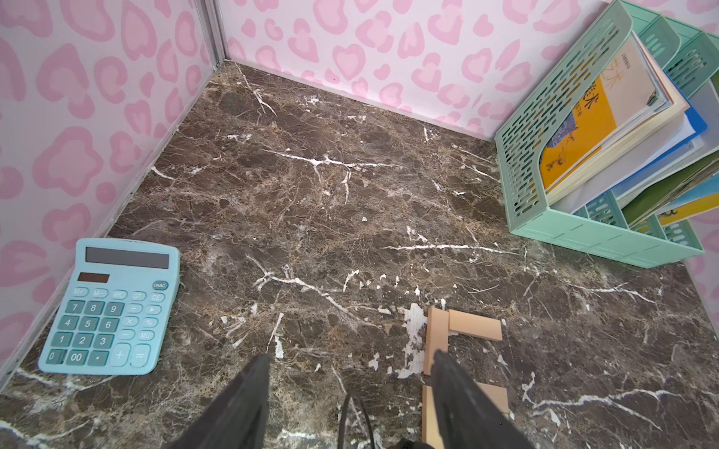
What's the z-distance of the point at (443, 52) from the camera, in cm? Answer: 50 centimeters
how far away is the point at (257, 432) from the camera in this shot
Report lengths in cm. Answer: 8 centimeters
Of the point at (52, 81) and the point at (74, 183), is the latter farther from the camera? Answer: Yes
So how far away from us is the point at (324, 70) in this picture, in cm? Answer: 56 centimeters
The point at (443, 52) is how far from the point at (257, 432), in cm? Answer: 60 centimeters
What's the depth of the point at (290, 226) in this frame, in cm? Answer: 42 centimeters
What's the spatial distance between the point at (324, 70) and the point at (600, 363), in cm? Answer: 73 centimeters
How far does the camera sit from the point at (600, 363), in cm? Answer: 42 centimeters
